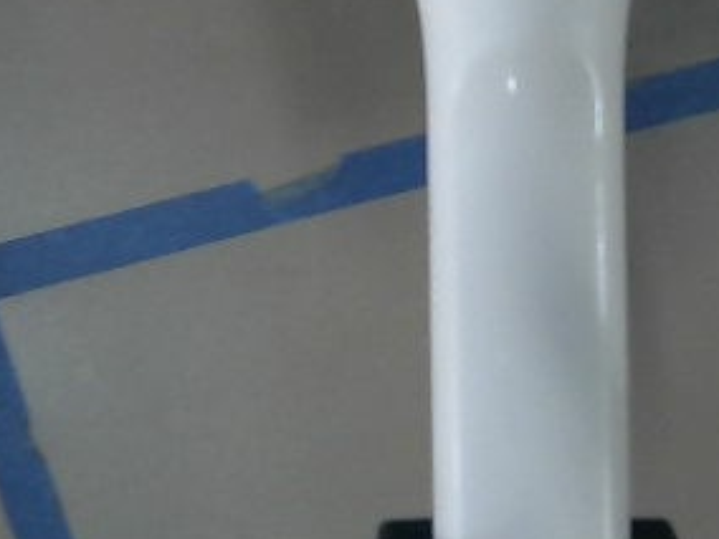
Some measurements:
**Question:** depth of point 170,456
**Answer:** Around 0.23 m.

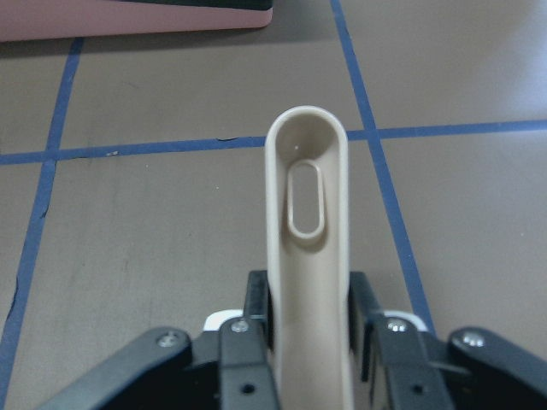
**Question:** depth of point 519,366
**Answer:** Around 0.09 m.

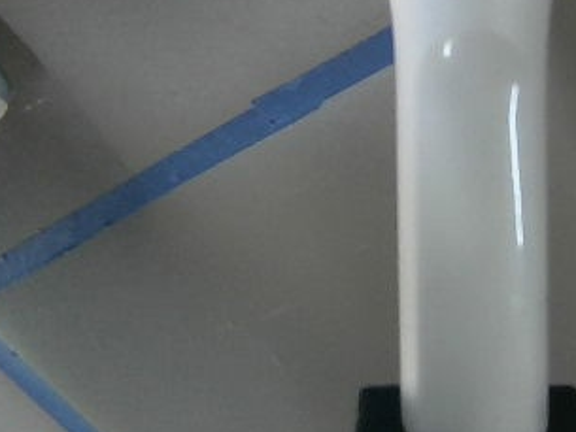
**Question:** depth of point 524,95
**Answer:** Around 0.12 m.

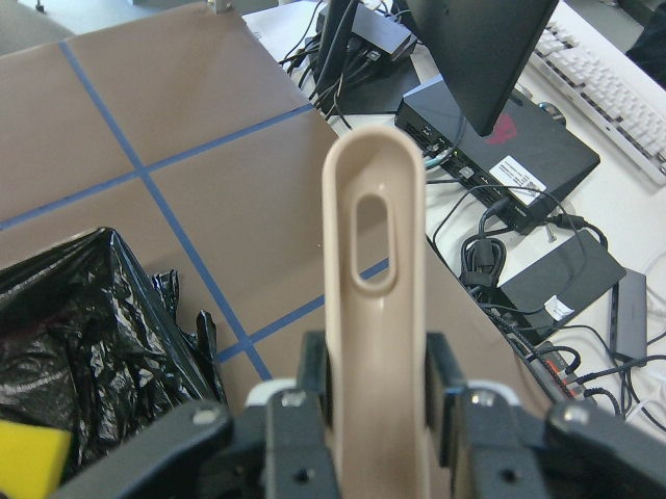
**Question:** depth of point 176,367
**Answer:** Around 0.39 m.

